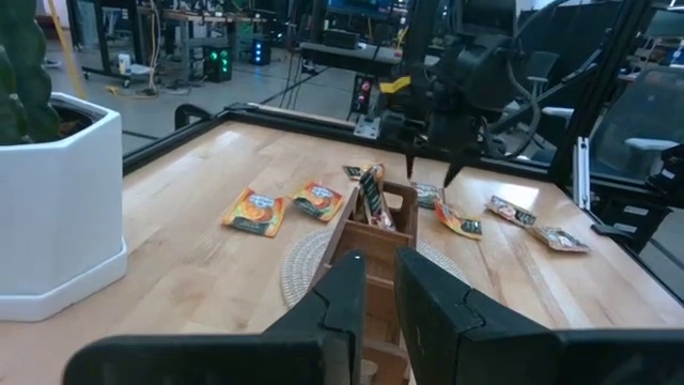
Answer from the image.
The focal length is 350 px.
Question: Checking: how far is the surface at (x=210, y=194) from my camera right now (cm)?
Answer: 46.4 centimeters.

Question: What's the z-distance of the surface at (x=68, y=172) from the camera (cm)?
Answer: 23.3 centimeters.

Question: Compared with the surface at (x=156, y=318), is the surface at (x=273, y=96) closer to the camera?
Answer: No.

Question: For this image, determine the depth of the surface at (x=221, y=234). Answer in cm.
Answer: 39.1 centimeters.

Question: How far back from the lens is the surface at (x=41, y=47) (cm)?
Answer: 24.0 centimeters.

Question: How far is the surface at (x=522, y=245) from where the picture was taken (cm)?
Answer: 47.7 centimeters.

